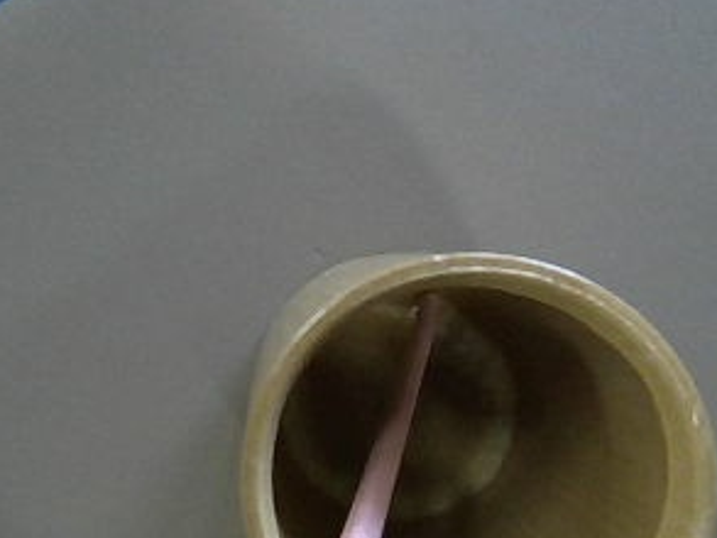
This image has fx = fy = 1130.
How far into the scene is the spot at (130, 187), counting from the camera in inches?

12.7

I want to know how far the spot at (329, 414) is from the camera. I need it in inches.

12.5

What's the camera depth reading for the spot at (148, 40) in inches?

12.7

Please tell me the depth of the spot at (28, 426) as seen from the camera. I need it in inches.

12.6

How much distance separates the camera from the spot at (537, 399) in inches?

12.1

